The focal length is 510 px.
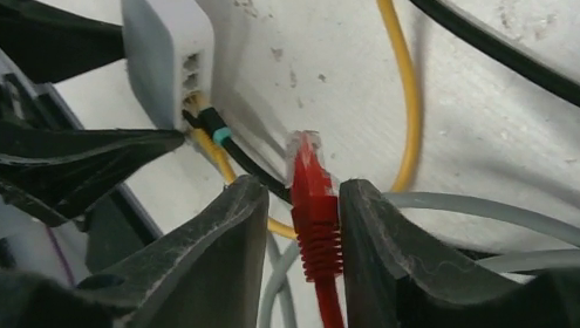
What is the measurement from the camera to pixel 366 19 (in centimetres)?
22.4

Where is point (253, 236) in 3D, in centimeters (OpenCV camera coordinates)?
(-0.8, 1.6, 11.6)

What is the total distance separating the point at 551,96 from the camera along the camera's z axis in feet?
0.584

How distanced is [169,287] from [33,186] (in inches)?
8.41

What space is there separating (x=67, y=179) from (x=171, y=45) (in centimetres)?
9.0

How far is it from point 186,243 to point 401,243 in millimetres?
38

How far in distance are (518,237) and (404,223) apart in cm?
12.5

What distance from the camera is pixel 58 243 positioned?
61.9cm

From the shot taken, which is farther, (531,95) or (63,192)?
(63,192)

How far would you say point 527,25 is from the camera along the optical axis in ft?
0.576

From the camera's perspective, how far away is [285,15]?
258mm

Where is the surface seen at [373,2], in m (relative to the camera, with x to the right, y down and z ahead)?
(0.037, -0.071, 0.218)

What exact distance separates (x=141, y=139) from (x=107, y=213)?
24.3 cm

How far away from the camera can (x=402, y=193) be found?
0.771ft

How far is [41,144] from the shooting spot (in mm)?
241

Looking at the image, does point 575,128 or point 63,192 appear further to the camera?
point 63,192

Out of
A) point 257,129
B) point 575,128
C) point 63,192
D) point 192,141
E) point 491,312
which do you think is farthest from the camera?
point 192,141

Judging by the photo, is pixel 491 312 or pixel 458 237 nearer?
pixel 491 312

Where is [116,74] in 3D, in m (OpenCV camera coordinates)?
(-0.138, -0.072, 0.406)

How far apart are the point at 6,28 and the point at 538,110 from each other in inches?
10.68

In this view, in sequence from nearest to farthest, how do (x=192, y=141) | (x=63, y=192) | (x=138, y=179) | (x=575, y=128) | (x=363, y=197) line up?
(x=363, y=197)
(x=575, y=128)
(x=63, y=192)
(x=192, y=141)
(x=138, y=179)

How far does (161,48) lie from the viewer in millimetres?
272

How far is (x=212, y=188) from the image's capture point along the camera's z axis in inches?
14.01
